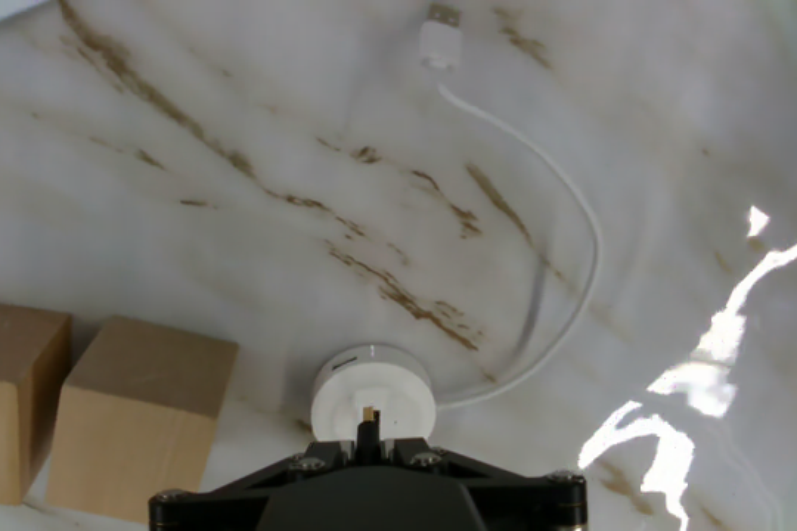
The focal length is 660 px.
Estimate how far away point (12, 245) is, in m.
0.290
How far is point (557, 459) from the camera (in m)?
0.353
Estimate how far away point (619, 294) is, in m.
0.316
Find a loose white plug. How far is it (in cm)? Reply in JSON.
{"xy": [443, 34], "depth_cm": 25.8}
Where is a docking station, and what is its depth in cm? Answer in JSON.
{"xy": [369, 391], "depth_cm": 30.6}
